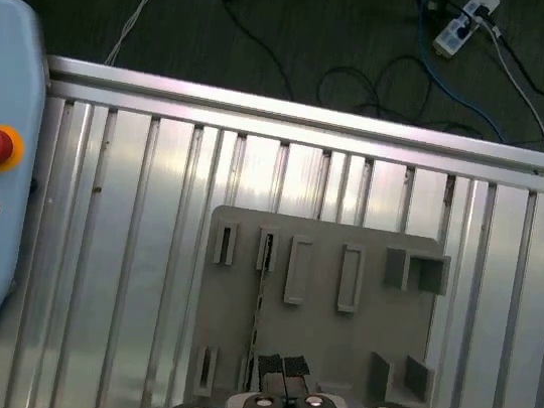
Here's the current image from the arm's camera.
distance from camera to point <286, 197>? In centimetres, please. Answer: It's roughly 36.5 cm from the lens.
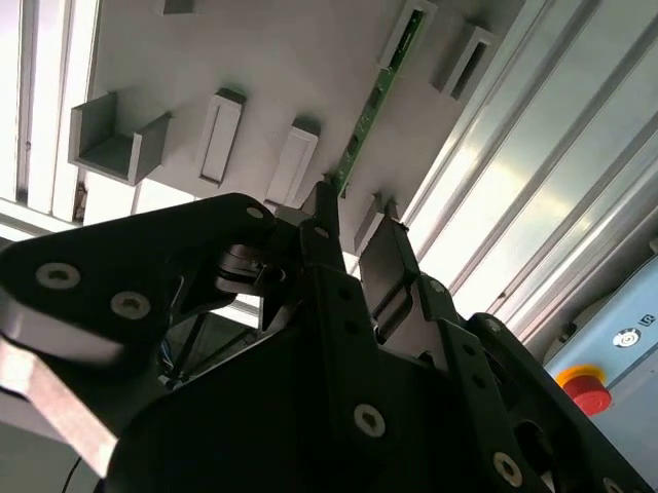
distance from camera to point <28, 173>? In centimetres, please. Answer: It's roughly 28.5 cm from the lens.
